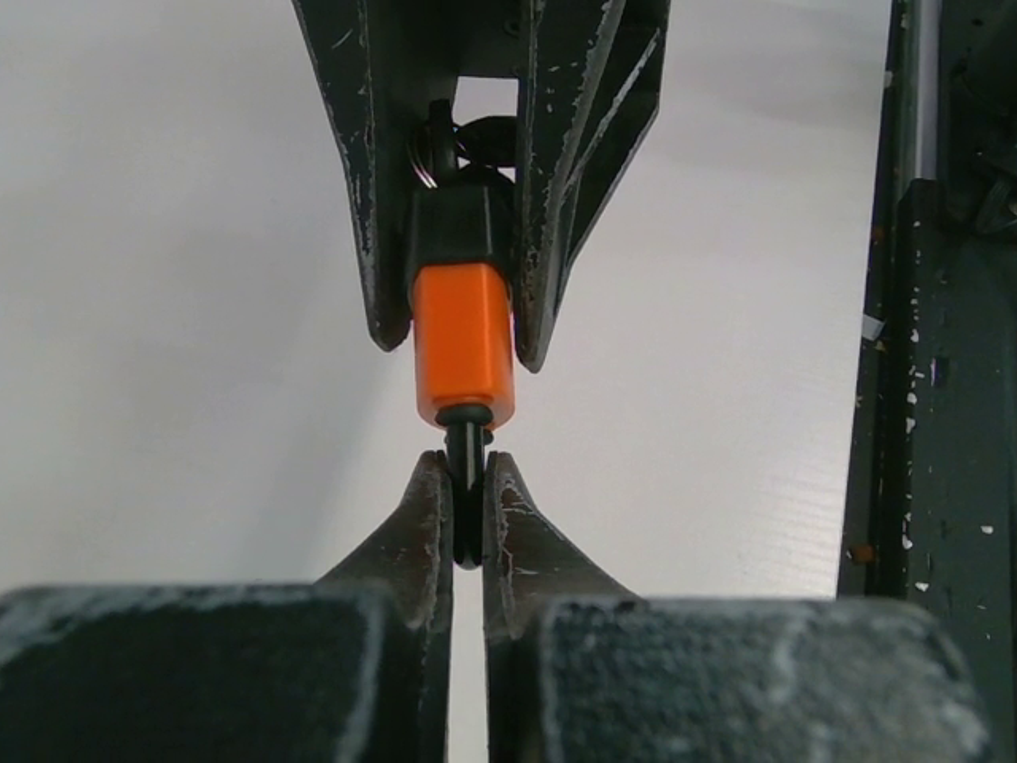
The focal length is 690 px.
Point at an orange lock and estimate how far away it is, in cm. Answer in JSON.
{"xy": [461, 302], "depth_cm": 12.8}
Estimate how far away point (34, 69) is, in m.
0.446
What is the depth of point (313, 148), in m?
0.398
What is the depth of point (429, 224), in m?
0.133
